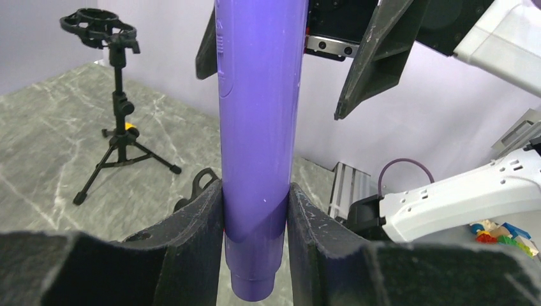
the shaft at (258, 127) camera distance (cm): 11
more remote of the surface at (442, 283) and the surface at (83, 26): surface at (83, 26)
the surface at (210, 149) camera depth (cm): 62
